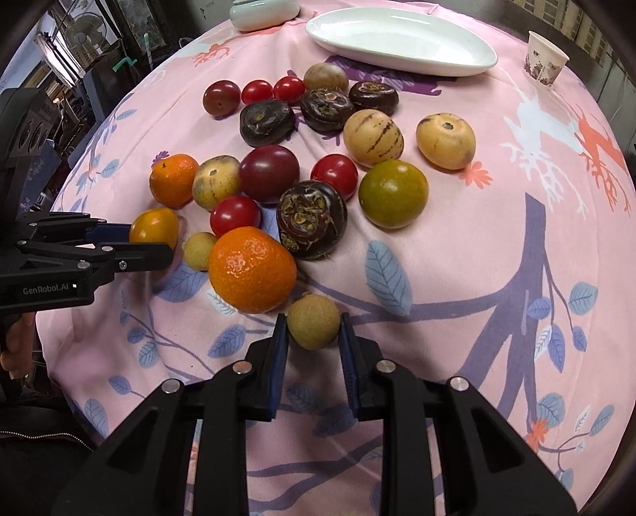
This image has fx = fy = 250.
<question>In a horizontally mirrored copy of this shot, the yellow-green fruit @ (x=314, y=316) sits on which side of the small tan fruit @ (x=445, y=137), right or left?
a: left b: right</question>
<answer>b: right</answer>
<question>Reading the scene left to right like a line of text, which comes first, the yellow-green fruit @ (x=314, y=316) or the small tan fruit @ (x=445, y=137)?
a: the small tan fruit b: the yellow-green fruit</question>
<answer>b: the yellow-green fruit</answer>
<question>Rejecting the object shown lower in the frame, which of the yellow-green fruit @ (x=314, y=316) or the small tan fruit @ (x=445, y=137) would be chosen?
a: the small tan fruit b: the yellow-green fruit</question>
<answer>a: the small tan fruit</answer>
